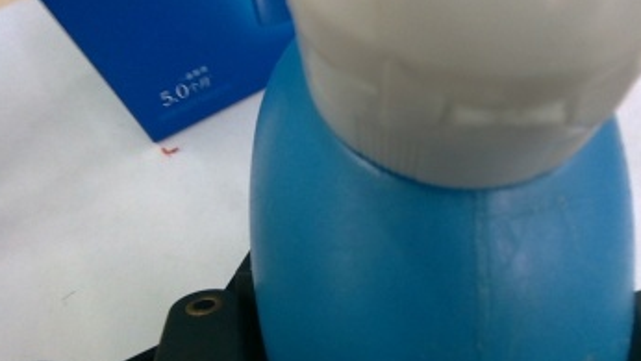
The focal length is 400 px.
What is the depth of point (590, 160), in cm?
6.6
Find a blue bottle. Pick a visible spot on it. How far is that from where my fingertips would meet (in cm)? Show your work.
Where the fingertips would meet: pixel (403, 234), depth ≈ 11.2 cm
Blue bottle: pixel (445, 289), depth ≈ 5.8 cm
Ahead = object depth − fingertip depth = 5.8 − 11.2 = -5.4 cm
Right of the fingertips ≈ 0.2 cm
Down from the fingertips ≈ 0.5 cm
Distance = √(ahead² + right² + down²) = √((-5.4)² + 0.2² + 0.5²) = 5.4 cm
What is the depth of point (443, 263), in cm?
5.8
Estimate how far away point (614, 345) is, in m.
0.065
